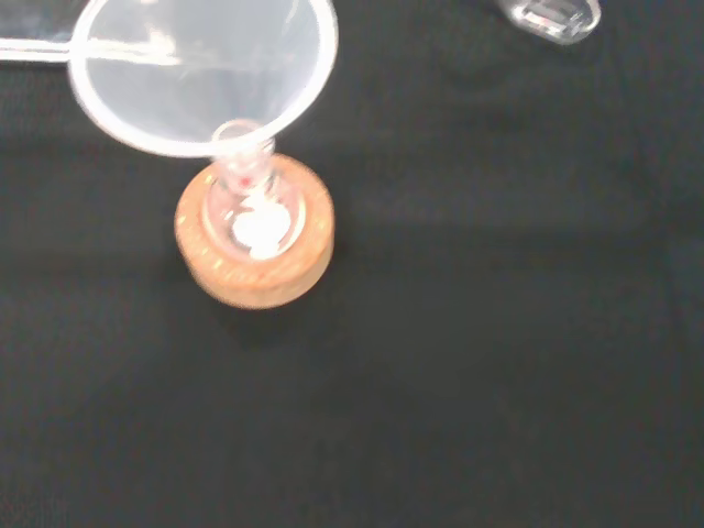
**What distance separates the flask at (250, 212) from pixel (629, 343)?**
Roughly 20.9 centimetres

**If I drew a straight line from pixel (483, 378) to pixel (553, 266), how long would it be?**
Roughly 7.8 centimetres

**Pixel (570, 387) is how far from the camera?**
Roughly 34.5 centimetres

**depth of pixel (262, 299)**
Roughly 34.1 centimetres

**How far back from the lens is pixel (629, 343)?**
Roughly 35.7 centimetres

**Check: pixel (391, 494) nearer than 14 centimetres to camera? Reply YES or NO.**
NO

